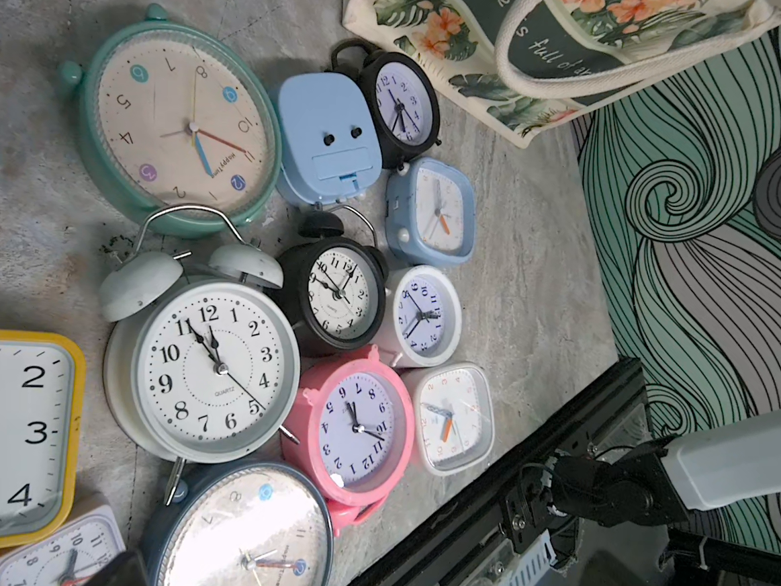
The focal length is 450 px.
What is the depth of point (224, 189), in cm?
30.7
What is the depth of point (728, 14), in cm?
39.5
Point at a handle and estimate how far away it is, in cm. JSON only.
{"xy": [651, 69], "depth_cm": 45.2}
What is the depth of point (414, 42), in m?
0.449
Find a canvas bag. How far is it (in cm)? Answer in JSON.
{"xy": [580, 21], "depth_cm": 40.9}
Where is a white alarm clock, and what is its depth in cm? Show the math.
Position in the image: (419, 335)
Opposite edges: (409, 367), (433, 267)
Apparent size = sqrt((433 - 409)**2 + (367 - 267)**2) = 103 px
Actual size ~ 8.8 cm
Depth = focal length * actual size / apparent size = 450 * 8.8 / 103 = 38.4 cm
